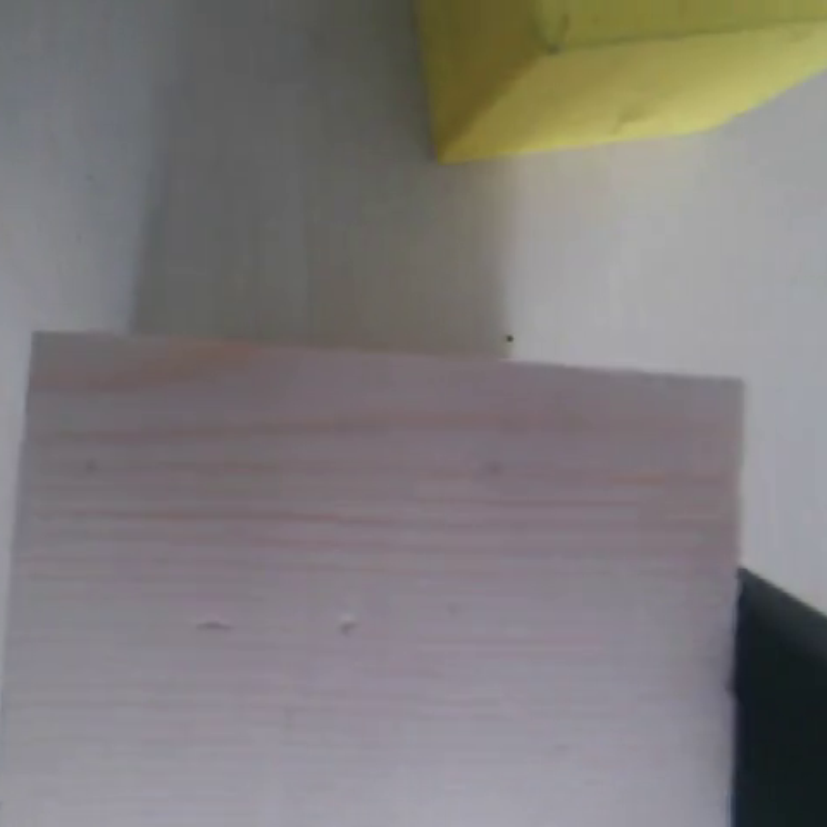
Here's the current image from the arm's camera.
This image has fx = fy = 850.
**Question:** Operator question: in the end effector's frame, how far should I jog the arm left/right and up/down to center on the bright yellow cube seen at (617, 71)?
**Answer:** 5 cm to the right; 7 cm up

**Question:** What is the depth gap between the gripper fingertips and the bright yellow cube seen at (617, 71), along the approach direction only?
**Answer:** 4 cm

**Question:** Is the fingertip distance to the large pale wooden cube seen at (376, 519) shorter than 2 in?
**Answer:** yes

